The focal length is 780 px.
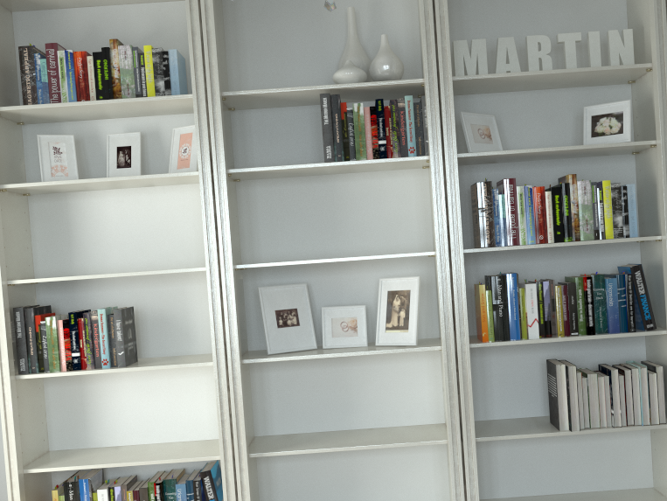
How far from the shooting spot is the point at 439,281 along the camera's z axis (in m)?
3.25

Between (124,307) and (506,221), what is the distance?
1745 mm

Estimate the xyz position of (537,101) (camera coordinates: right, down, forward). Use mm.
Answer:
(953, -695, 3616)

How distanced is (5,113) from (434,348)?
210 centimetres

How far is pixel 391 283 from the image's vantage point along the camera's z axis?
3.49 metres

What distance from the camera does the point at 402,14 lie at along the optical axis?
3.64 metres

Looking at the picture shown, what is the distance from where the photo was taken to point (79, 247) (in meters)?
3.70

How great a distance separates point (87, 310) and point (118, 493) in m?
0.83

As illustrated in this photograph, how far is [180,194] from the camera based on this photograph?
368 centimetres

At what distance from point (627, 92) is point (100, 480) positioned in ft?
9.97

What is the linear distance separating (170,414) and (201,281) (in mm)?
646

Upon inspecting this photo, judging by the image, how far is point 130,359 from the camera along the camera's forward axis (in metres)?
3.46

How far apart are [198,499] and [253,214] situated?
1313 millimetres

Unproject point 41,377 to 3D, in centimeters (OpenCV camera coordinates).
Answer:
(-125, 54, 337)

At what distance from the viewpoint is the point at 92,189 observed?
3.64 m

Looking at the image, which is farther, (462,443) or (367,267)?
(367,267)

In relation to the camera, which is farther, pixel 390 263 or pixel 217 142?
pixel 390 263

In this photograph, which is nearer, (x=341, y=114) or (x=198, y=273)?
(x=341, y=114)

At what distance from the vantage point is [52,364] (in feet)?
11.1

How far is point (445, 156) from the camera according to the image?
10.7ft

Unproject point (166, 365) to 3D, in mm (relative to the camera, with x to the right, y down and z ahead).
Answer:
(-716, 493, 3352)
